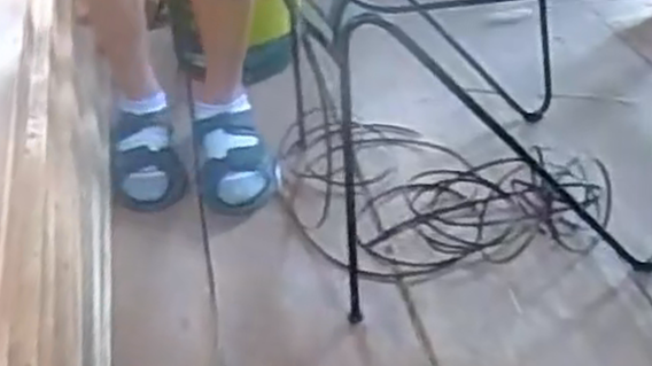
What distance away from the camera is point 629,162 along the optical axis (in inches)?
59.87

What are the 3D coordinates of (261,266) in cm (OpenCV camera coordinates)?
(-9.6, 12.3, 132.9)

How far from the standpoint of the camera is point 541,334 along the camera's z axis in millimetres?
1205

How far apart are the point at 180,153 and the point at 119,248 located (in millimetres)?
213

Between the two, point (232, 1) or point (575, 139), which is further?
point (575, 139)

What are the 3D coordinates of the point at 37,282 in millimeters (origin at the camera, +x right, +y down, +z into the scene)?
(-315, 109, 970)

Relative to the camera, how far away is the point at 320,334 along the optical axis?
3.974 feet

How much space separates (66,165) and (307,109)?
1.486ft

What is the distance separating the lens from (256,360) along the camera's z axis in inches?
46.29

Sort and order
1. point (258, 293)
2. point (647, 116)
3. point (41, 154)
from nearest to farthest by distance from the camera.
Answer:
point (41, 154)
point (258, 293)
point (647, 116)

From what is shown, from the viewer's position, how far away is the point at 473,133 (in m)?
1.602

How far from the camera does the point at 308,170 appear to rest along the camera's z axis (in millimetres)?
1537

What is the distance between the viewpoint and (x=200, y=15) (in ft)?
4.825

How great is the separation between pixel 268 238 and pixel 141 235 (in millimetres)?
197

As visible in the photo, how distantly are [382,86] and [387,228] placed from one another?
46.9 cm

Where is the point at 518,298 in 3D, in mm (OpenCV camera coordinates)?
(263, 158, 1253)

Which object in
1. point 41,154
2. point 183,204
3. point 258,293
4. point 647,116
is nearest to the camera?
point 41,154

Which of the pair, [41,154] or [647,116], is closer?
[41,154]

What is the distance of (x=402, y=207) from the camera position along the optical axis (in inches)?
55.64

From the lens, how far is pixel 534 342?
1.196 m

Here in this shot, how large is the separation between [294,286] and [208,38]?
49.7cm

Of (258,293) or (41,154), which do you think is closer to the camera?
(41,154)

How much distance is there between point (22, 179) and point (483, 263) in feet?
2.164
